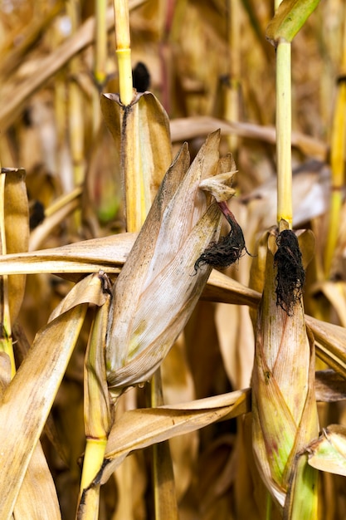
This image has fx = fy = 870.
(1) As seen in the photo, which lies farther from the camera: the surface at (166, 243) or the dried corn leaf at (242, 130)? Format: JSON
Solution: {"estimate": "dried corn leaf at (242, 130)"}
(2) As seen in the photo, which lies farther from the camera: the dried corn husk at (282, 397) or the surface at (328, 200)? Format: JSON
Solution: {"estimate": "surface at (328, 200)"}
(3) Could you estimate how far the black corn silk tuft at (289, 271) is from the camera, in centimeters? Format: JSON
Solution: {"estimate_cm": 67.5}
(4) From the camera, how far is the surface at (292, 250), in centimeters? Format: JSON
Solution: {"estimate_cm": 67.3}
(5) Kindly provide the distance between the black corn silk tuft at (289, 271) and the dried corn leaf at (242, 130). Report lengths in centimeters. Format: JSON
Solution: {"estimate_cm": 61.4}
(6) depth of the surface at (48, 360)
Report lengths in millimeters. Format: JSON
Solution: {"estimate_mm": 710}
